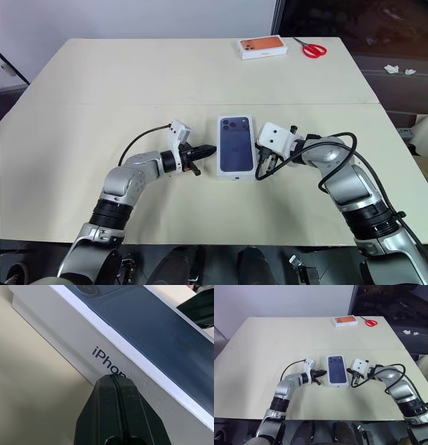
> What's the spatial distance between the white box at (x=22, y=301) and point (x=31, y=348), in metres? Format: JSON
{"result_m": 0.032}
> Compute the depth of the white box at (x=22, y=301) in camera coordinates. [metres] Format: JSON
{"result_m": 0.118}
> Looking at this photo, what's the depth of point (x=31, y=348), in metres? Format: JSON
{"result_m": 0.120}
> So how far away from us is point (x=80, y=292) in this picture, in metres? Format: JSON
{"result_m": 0.106}
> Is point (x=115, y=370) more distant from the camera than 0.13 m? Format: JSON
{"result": false}
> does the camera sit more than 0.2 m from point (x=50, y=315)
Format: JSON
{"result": false}
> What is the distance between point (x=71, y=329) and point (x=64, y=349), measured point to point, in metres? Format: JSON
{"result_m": 0.019}
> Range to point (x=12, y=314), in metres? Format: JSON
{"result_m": 0.132}
